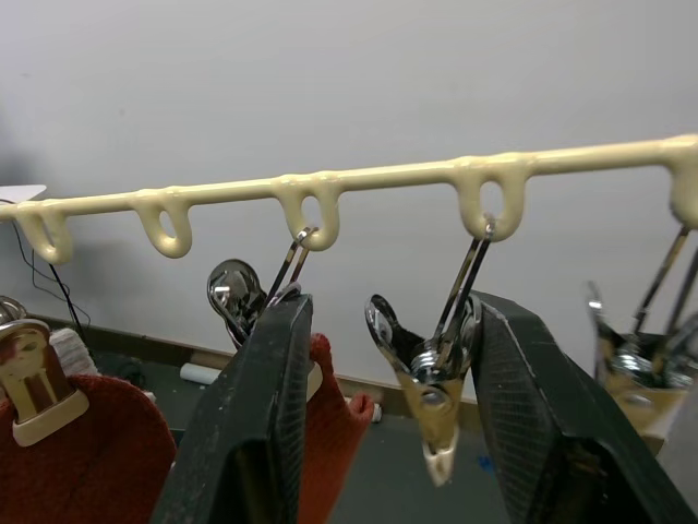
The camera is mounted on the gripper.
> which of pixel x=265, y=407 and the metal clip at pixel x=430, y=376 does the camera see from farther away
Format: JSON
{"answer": "metal clip at pixel x=430, y=376"}
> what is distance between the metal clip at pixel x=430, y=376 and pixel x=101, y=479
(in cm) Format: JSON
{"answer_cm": 11}
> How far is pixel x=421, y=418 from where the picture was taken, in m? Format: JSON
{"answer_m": 0.11}
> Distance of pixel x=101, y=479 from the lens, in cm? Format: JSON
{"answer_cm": 13}
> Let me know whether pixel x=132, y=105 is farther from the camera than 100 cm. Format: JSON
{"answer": false}
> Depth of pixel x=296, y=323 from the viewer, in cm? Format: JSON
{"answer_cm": 8}
